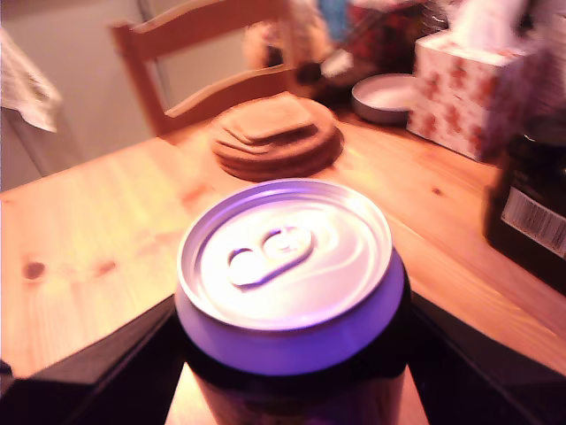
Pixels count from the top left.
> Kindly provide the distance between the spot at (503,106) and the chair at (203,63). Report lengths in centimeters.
145.1 cm
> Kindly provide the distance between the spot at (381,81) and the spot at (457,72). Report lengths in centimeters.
19.9 cm
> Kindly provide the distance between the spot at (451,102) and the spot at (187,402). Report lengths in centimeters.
43.4 cm
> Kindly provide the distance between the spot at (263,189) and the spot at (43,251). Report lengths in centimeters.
43.9 cm
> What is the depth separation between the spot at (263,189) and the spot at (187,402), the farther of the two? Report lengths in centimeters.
18.7 cm
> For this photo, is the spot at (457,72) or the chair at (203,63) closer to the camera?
The spot at (457,72)
